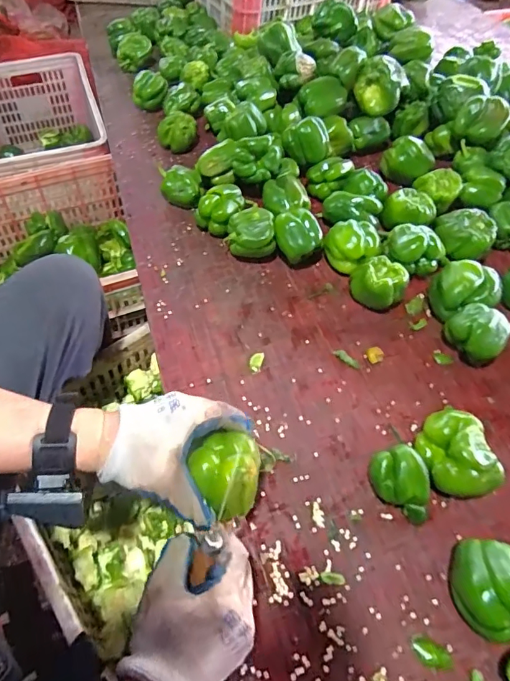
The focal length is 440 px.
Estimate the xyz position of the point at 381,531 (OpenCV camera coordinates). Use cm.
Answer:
(12.6, 19.2, 54.1)

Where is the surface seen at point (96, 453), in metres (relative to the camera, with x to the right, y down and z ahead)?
(-0.139, 0.094, 0.390)

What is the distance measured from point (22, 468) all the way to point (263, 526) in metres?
0.265

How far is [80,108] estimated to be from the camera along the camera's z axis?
119.7 centimetres

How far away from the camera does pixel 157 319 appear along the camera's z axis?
0.633 m

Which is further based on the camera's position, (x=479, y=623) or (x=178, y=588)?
(x=479, y=623)

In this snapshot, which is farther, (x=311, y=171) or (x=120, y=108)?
(x=120, y=108)

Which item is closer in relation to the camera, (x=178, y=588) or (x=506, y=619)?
(x=178, y=588)

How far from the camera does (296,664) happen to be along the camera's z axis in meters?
0.476

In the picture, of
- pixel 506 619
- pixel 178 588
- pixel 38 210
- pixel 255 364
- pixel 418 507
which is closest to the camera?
pixel 178 588

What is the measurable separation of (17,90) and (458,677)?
150.2cm

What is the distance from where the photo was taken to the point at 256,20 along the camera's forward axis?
0.956 meters

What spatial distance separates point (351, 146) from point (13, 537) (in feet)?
2.951

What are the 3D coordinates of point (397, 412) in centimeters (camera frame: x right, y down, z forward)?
(17.0, 8.0, 60.8)

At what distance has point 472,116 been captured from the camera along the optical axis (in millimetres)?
772

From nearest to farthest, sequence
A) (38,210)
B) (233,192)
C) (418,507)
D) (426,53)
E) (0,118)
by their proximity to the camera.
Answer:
(418,507) → (233,192) → (426,53) → (38,210) → (0,118)

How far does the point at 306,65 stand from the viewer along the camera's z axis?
0.775 meters

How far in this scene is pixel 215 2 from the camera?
1027 mm

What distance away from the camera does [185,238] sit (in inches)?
27.88

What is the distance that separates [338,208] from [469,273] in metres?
0.205

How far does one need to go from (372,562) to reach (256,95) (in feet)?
2.328

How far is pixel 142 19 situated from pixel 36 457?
110.6 cm

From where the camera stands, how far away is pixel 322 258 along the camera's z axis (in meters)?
0.715
